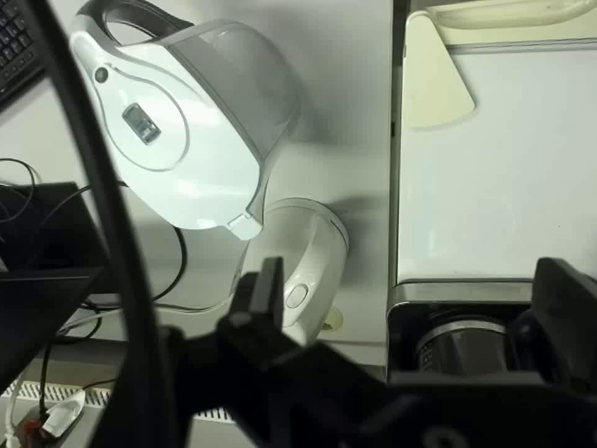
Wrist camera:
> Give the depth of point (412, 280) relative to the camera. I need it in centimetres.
60.2 centimetres.
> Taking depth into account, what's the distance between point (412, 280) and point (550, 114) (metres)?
Just about 0.259 metres.
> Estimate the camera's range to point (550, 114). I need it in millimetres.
About 465 millimetres.
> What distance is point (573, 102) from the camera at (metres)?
Depth: 0.454 metres.
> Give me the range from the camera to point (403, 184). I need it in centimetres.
The camera is 54.4 centimetres from point (403, 184).
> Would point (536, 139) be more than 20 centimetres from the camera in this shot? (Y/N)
Y
